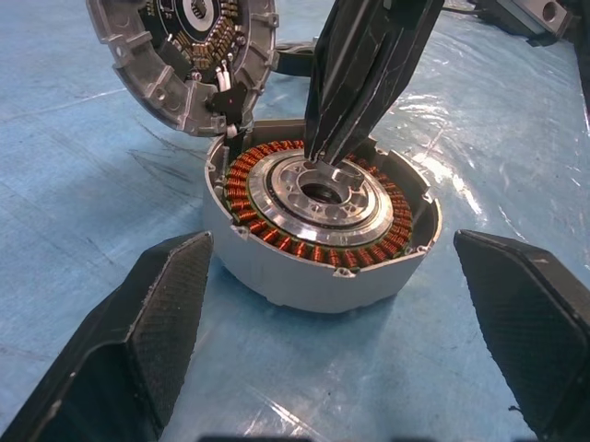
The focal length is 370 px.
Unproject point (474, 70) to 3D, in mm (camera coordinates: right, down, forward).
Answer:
(206, -177, 422)

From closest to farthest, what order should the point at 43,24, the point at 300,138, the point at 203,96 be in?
the point at 203,96 < the point at 300,138 < the point at 43,24

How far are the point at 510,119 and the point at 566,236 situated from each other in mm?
160

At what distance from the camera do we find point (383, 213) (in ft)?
0.461

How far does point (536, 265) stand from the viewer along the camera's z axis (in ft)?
0.234

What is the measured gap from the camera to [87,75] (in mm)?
221

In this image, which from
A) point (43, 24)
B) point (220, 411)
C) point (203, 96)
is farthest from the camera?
point (43, 24)

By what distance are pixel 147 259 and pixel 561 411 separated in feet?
0.272

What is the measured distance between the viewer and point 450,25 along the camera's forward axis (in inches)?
22.18

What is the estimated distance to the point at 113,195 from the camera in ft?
0.507

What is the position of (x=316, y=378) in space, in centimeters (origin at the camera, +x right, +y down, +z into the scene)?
(0.6, 5.1, 11.9)

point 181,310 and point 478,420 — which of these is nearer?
point 181,310

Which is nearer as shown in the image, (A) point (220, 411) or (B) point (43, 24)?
(A) point (220, 411)

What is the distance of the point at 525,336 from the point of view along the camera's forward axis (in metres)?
0.073

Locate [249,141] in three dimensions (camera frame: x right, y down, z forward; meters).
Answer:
(-0.020, -0.034, 0.155)

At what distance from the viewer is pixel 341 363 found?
12.4 cm

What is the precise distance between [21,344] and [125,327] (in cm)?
7.3

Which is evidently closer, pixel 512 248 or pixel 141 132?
pixel 512 248

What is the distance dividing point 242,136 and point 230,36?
3.8 cm

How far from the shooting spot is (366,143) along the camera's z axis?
16.9cm

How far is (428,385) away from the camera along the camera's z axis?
126mm
